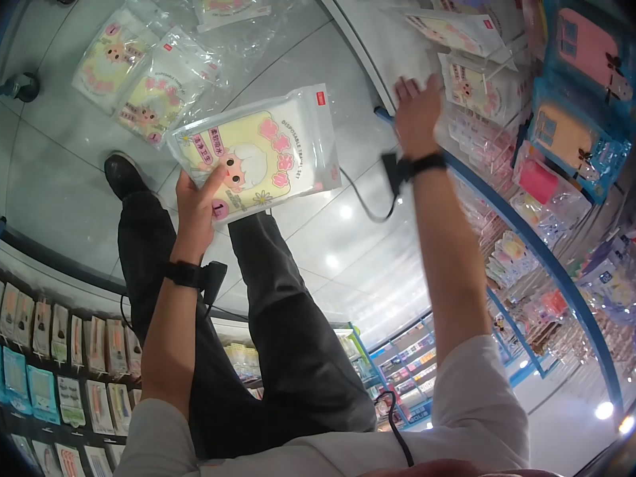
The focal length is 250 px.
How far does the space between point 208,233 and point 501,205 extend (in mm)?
640

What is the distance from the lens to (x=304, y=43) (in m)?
0.522

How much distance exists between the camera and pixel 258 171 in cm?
34.9

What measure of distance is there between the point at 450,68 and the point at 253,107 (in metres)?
0.561

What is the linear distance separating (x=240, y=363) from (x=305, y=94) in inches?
53.61

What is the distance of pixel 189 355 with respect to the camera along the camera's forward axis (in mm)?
324

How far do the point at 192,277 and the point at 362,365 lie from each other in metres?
2.808

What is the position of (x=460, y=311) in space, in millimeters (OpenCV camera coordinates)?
(171, 91, 251)

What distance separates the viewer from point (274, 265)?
504mm

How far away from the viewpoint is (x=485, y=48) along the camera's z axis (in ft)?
0.937

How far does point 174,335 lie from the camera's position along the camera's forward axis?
309mm

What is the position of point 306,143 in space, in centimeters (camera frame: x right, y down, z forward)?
(-1.7, -14.8, 36.3)

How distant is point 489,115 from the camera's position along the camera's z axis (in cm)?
50.0

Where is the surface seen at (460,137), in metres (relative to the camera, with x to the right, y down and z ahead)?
(0.460, -0.313, 0.635)

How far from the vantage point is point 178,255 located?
1.070 feet

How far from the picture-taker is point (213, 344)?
46.0cm

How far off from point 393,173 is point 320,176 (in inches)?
4.93

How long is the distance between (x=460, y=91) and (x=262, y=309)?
779 millimetres
